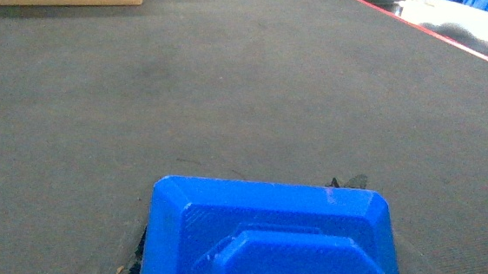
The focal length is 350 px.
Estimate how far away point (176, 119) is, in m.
0.536
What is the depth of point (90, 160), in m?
0.446
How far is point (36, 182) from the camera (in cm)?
41.0
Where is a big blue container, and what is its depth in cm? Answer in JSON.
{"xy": [234, 246], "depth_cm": 5.8}
